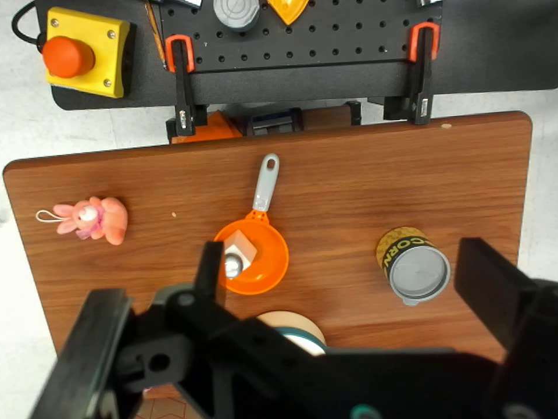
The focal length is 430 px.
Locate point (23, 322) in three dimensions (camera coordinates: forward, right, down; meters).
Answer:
(1.389, -0.848, 0.376)

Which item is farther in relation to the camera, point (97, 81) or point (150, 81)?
point (150, 81)

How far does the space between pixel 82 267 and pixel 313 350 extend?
29.6cm

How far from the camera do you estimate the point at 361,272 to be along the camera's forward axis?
530mm

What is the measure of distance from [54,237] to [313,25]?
0.39 m

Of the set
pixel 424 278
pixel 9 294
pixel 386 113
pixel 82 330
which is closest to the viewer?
pixel 82 330

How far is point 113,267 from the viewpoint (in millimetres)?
519

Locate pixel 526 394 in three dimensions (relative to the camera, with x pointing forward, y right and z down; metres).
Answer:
(0.075, 0.043, 0.032)

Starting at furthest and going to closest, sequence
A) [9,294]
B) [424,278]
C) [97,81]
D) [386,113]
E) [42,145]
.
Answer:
[9,294], [42,145], [386,113], [424,278], [97,81]

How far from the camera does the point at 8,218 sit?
1.27 meters

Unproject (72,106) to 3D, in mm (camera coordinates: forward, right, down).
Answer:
(501, -246, -122)

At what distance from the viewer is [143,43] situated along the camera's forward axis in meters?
0.48

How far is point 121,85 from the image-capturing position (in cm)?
46.2

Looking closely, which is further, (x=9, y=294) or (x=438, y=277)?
(x=9, y=294)

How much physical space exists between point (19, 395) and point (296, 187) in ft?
5.03

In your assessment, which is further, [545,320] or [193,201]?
[193,201]

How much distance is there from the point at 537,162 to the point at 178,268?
3.840 ft

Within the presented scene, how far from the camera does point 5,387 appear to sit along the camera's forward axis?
147.6 centimetres

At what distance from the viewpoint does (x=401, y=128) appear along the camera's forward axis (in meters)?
0.47

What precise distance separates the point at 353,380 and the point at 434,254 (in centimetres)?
41.2

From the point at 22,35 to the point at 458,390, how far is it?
55.0 centimetres

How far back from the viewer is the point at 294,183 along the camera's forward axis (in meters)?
0.49

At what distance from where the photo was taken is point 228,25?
44.3cm
